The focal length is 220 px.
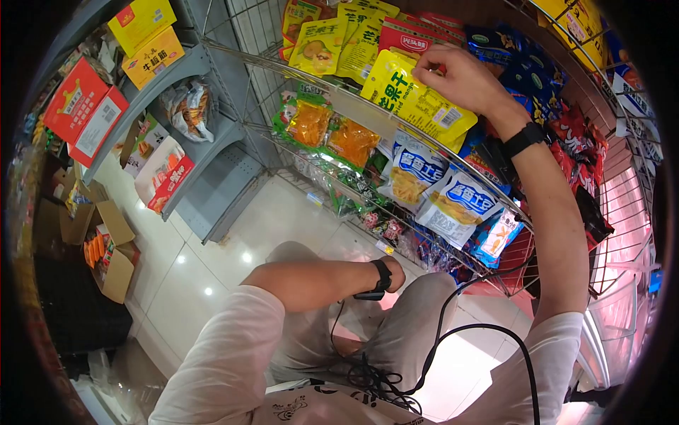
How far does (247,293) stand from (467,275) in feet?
2.615

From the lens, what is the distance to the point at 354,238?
984mm

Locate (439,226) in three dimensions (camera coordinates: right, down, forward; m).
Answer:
(0.259, 0.029, 0.515)

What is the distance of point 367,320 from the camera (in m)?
0.893

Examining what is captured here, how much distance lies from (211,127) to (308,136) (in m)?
0.309

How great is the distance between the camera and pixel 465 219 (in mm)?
479

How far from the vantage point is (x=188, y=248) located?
92.6cm

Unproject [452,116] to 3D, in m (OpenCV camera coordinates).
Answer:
(0.174, -0.149, 0.272)

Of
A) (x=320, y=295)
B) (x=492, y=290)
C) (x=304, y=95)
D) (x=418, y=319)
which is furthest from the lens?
(x=492, y=290)

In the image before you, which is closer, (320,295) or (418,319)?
(320,295)

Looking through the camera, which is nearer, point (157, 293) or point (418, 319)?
point (418, 319)

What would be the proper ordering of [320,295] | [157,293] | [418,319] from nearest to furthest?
[320,295] → [418,319] → [157,293]

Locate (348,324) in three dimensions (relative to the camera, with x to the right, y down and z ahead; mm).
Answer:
(50, 490, 888)

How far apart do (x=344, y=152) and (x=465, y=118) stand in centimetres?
38.0

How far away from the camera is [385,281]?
1.344 ft

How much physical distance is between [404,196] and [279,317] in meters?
0.435

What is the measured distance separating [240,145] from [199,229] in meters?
0.448

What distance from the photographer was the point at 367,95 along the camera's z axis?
332 millimetres

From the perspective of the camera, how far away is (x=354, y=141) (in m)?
0.570

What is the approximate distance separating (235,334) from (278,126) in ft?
2.009

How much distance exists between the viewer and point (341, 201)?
75.0 centimetres

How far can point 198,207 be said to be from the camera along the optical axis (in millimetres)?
877

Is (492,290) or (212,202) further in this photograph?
(212,202)
